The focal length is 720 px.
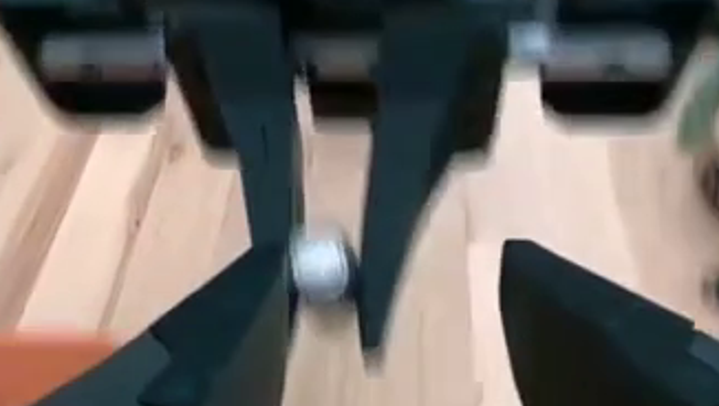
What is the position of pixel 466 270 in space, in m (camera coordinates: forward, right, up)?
(0.402, 0.059, -0.036)

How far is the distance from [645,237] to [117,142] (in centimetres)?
32.9

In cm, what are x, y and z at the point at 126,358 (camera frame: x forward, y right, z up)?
(6.9, -2.3, -1.5)

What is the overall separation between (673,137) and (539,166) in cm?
9.9

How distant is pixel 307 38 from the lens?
18.8cm

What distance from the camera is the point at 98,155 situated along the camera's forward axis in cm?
44.9

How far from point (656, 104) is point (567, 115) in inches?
0.97

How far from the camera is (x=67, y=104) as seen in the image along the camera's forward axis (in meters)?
0.214

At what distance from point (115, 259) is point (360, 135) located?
17.2cm

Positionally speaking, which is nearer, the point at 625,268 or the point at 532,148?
the point at 625,268

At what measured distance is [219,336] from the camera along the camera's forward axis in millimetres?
75

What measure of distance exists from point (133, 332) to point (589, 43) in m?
0.273

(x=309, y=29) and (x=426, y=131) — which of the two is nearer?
(x=426, y=131)

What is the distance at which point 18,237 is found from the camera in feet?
1.321

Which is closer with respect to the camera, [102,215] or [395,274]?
[395,274]

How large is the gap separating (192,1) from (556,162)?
1.089 ft

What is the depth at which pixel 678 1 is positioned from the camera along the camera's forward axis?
0.169 metres

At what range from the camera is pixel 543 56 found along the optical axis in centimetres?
19.3

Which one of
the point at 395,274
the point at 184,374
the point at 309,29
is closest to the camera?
the point at 184,374

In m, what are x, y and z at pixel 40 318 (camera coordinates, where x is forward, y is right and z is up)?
(0.370, -0.166, -0.060)

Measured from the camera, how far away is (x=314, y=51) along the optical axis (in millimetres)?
189

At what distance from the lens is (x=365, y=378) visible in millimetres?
358

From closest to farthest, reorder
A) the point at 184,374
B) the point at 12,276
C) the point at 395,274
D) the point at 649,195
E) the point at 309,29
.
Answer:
the point at 184,374
the point at 395,274
the point at 309,29
the point at 12,276
the point at 649,195
